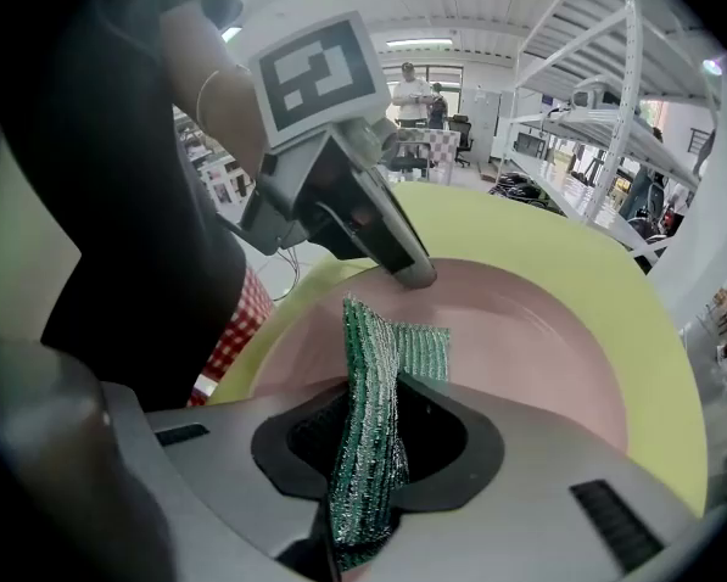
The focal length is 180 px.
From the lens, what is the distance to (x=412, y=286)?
145 millimetres

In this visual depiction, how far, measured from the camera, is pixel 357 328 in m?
0.10

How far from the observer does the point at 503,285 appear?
14.0 cm

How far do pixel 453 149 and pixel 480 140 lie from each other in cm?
295.8

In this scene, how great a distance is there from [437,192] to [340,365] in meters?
0.39

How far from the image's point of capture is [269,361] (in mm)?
117

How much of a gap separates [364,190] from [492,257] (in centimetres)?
20.7

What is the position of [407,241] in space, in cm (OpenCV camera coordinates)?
(2.9, -3.3, 11.8)

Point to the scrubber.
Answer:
(368,427)

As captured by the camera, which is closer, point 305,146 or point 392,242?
point 305,146

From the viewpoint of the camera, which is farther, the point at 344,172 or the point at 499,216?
the point at 499,216

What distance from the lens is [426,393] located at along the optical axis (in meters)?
0.08

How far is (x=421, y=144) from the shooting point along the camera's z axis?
141.7 cm

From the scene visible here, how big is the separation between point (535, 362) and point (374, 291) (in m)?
0.15

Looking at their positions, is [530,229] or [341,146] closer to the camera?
[341,146]

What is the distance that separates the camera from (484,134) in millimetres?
2788

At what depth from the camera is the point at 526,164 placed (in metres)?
0.93

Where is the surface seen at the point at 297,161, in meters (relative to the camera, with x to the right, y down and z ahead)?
(-0.036, -0.067, 0.082)
